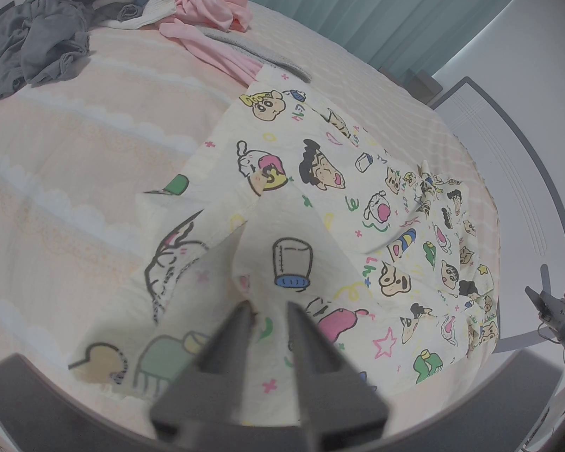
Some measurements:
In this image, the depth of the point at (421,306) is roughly 157 mm.
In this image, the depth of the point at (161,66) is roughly 127 mm.
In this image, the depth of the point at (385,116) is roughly 386 mm.
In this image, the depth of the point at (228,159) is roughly 126 mm.
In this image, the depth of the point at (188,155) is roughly 114 mm.
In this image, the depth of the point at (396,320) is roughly 135 mm.
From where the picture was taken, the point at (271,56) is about 216 mm away.
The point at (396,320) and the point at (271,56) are 376 mm apart.
